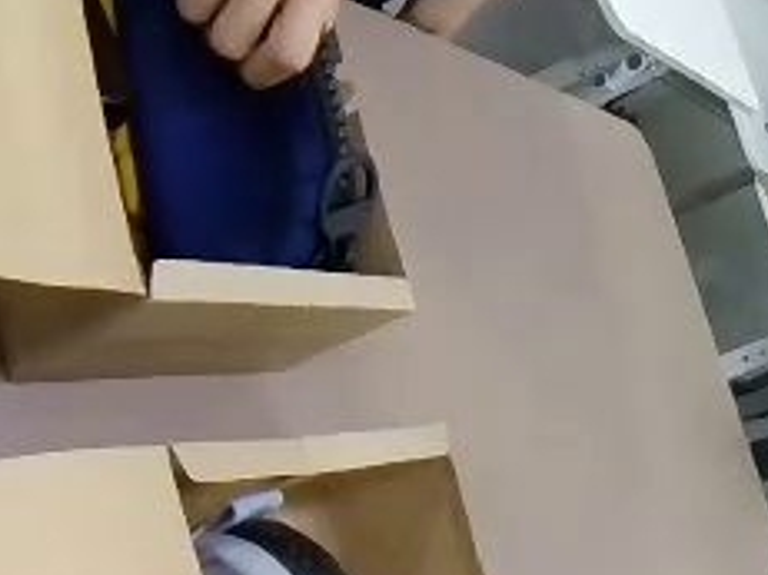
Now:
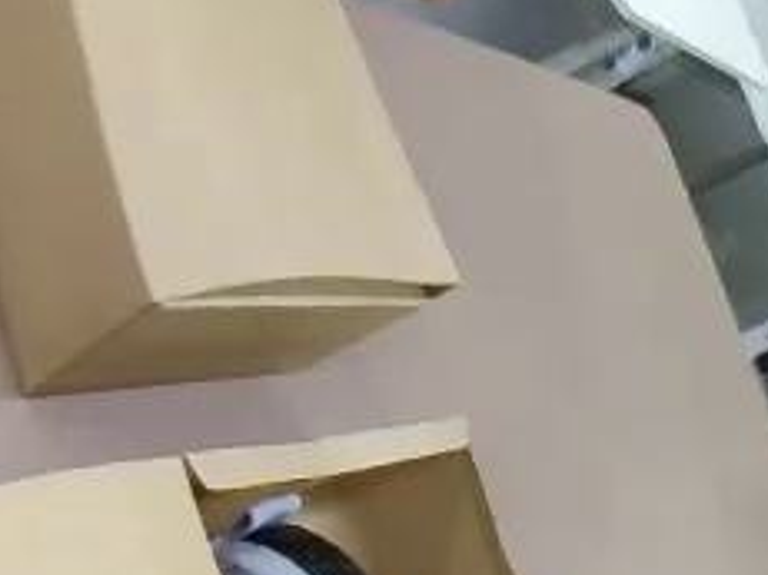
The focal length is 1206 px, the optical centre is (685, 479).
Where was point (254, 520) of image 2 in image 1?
[236, 513]
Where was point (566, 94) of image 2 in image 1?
[556, 108]
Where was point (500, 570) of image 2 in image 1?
out of view
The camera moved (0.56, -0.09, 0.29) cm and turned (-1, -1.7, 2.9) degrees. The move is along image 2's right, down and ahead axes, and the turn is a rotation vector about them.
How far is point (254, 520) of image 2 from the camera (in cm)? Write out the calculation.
In image 1: (236, 513)
Lens distortion: too large to triangulate
Depth by eye ≈ 44.3 cm
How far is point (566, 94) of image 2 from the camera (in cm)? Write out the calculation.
In image 1: (556, 108)
Lens distortion: too large to triangulate
Depth by eye ≈ 104.1 cm
